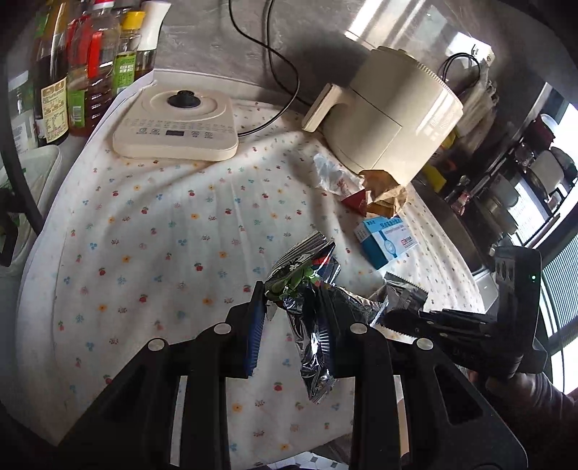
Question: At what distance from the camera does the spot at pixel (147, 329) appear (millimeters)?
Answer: It's about 127 millimeters away.

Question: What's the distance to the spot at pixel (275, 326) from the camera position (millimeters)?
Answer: Around 172 millimeters.

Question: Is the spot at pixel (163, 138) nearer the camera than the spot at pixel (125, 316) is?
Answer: No

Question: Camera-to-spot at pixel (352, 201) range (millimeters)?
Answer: Its depth is about 315 millimeters.

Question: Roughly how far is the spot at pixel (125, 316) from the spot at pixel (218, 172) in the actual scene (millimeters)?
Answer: Around 187 millimeters.

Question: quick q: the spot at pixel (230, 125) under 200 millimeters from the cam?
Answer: No

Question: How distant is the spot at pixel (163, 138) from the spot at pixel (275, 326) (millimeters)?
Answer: Around 242 millimeters, point to point.

